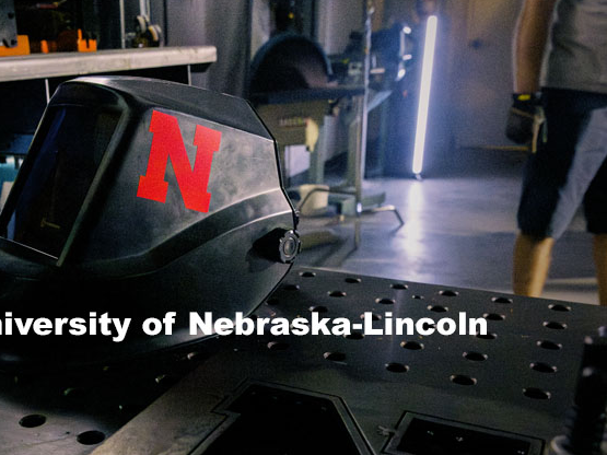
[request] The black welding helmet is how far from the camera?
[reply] 27.0in
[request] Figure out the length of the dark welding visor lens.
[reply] 5.0in
